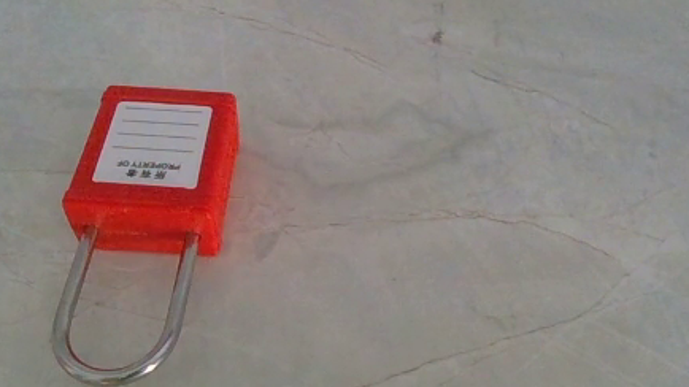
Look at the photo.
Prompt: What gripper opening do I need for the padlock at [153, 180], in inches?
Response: 1.5 inches.

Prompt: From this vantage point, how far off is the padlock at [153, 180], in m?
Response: 0.162 meters.

